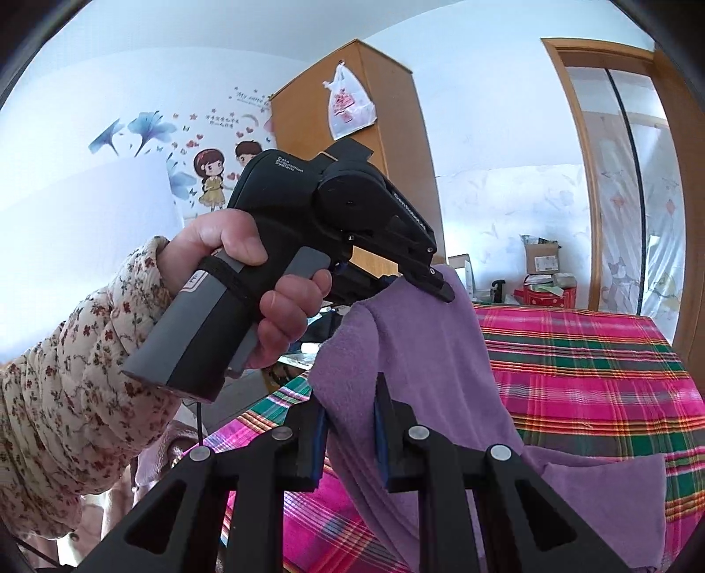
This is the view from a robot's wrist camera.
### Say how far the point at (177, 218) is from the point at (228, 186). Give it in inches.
14.2 inches

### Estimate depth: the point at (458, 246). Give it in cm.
156.4 centimetres

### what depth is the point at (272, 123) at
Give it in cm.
146.0 centimetres

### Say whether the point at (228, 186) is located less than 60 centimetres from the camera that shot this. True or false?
false

